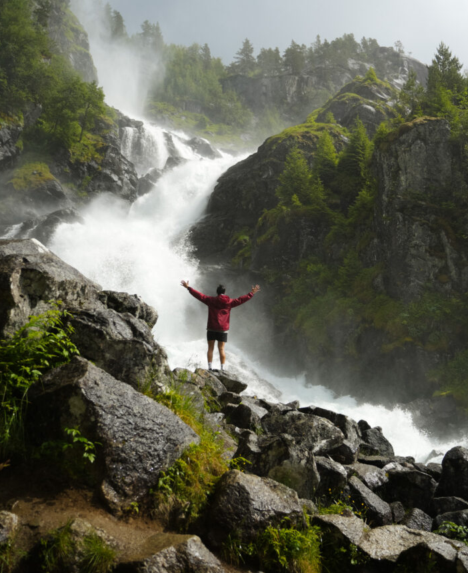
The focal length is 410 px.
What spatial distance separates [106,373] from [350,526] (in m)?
3.09

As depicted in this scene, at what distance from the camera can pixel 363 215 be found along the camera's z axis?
27.3 m

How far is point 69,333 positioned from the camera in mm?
4779

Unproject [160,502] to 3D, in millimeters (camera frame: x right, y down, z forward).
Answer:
(-665, 1960, 3809)

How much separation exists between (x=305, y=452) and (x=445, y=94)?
29143 millimetres

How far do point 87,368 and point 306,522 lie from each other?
269cm

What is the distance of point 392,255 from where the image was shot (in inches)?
936

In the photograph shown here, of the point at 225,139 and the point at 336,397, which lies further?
the point at 225,139

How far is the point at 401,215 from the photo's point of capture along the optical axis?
918 inches

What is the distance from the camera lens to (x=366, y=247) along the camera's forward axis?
26.3m

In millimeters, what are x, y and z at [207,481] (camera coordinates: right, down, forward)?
(-265, 1949, 4165)

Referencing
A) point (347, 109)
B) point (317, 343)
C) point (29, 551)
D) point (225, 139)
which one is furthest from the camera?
point (225, 139)

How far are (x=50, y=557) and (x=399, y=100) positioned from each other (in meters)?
39.5

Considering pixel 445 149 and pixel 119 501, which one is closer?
pixel 119 501

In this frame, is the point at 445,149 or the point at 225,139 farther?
the point at 225,139

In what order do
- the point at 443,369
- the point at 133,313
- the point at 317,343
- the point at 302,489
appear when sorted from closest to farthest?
1. the point at 302,489
2. the point at 133,313
3. the point at 443,369
4. the point at 317,343

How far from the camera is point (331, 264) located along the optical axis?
28.6 meters

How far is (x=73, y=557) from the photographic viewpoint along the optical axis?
308 centimetres

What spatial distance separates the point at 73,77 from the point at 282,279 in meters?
33.3

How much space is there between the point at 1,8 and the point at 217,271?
109 feet

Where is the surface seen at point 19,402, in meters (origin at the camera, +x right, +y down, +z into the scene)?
(-2.03, 1.10, 4.00)

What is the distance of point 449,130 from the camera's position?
929 inches

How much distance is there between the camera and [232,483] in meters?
4.06
